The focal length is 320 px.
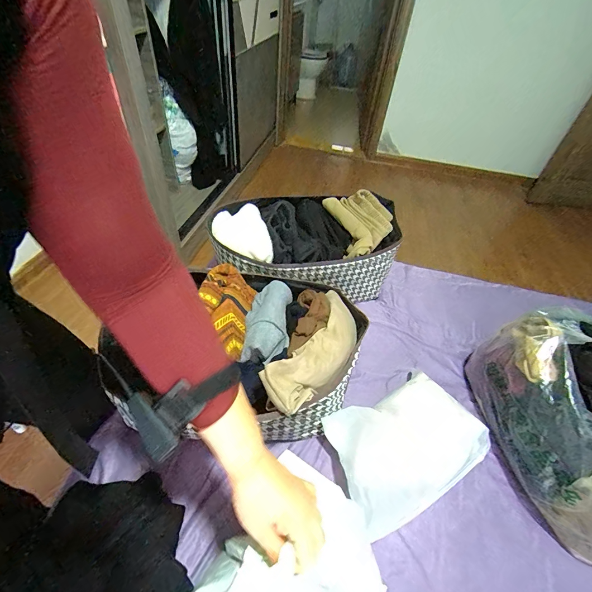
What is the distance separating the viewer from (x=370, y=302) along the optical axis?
92.9 centimetres

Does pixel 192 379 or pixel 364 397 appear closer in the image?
pixel 192 379

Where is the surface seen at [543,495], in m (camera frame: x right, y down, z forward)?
(0.436, 0.352, 0.569)

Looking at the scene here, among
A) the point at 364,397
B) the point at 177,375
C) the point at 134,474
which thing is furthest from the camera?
the point at 364,397

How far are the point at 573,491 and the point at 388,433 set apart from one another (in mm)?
295

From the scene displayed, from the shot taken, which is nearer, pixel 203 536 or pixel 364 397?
pixel 203 536

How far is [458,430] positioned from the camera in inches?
24.50

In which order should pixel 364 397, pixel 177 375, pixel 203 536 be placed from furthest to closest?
pixel 364 397 > pixel 203 536 > pixel 177 375

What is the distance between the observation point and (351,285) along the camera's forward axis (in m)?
0.850

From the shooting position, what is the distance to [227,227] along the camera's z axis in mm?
852

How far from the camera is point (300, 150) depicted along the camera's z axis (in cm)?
264.9

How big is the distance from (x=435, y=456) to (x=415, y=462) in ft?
0.138

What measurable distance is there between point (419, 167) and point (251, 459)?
8.566 ft

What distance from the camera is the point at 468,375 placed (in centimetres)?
77.8

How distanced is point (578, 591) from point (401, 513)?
326mm

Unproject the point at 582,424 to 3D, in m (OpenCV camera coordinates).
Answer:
(0.469, 0.210, 0.529)

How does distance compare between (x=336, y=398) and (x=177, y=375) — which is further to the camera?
(x=336, y=398)

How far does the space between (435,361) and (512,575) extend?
1.319 feet

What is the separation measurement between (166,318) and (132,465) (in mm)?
441

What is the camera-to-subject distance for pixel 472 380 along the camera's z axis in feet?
2.492

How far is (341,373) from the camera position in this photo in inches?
22.93

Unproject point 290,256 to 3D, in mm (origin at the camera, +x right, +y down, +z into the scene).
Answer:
(-12, -93, 751)

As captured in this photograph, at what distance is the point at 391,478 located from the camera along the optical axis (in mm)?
556
